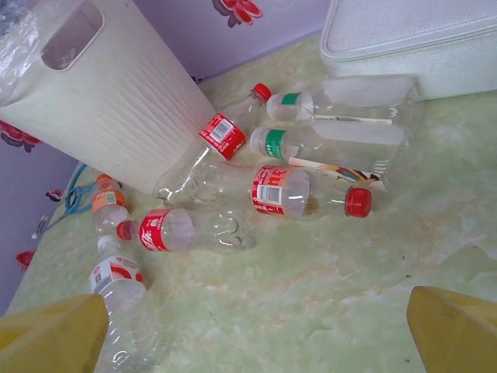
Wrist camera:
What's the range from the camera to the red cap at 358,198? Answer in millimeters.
I'd say 301 mm.
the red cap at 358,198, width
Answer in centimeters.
Something like 2.6 cm.
